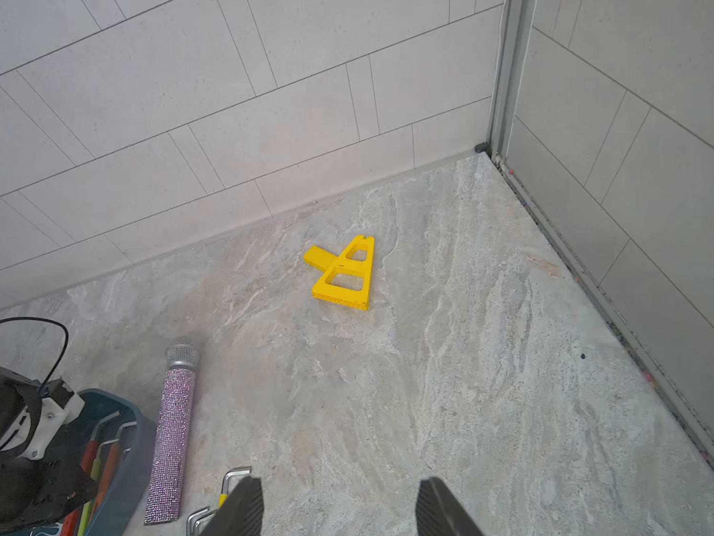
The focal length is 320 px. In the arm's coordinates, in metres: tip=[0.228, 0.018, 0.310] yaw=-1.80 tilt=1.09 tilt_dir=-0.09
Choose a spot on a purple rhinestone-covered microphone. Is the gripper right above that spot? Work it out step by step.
Purple rhinestone-covered microphone: at (161, 510)
Going straight down, the gripper lands at: (416, 530)
Gap right in the picture ≈ -0.302 m
Gap up in the picture ≈ 0.017 m
Picture right, in the arm's axes = (cos(yaw), sin(yaw)) = (cos(-1.80), sin(-1.80)) = (-0.227, -0.974)
Picture up, in the arm's axes = (-sin(yaw), cos(yaw)) = (0.974, -0.227)
Move = gap right × picture right + gap up × picture up = -0.302 × (-0.227, -0.974) + 0.017 × (0.974, -0.227) = (0.085, 0.290) m
Target = tip + move = (0.228, 0.018) + (0.085, 0.290) = (0.313, 0.308) m
Length of the move = √(0.085² + 0.290²) = 0.302 m
Lined up (within 0.02 m)? 0.302 ≥ 0.02, so no
